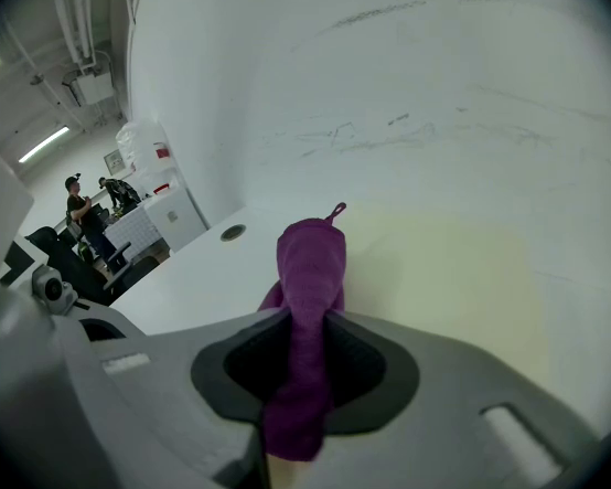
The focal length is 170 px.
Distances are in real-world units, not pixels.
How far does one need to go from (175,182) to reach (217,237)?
0.91m

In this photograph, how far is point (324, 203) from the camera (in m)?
0.31

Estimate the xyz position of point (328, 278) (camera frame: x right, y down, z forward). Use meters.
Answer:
(0.015, 0.023, 0.111)

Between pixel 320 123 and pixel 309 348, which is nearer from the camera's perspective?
pixel 309 348

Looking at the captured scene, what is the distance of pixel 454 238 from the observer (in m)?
0.18

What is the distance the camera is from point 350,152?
21.7 centimetres

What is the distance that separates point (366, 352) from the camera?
6.8 cm

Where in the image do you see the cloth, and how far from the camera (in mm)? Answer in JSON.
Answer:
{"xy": [310, 264], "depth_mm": 113}

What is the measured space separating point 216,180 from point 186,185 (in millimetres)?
582

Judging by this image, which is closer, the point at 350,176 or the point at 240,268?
the point at 350,176

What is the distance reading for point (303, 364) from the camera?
94 millimetres

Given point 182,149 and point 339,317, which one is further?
point 182,149

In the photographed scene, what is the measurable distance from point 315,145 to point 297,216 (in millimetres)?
170

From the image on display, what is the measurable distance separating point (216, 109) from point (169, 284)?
44.3 cm

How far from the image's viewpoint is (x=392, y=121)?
6.18 inches

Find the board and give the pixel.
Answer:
(454, 280)

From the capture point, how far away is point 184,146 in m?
0.59

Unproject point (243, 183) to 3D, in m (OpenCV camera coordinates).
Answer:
(-0.183, -0.176, 0.449)

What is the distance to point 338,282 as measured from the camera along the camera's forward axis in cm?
11.5
